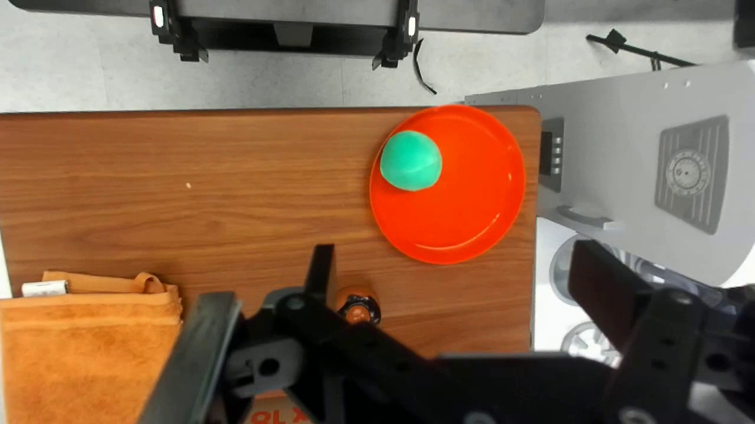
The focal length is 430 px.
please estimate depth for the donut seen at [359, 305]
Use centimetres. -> Maybe 51.0 centimetres.
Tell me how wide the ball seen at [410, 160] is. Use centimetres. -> About 6.5 centimetres across.
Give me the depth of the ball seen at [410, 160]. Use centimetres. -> The depth is 44.4 centimetres.
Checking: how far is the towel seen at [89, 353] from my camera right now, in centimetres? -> It's 46.3 centimetres away.
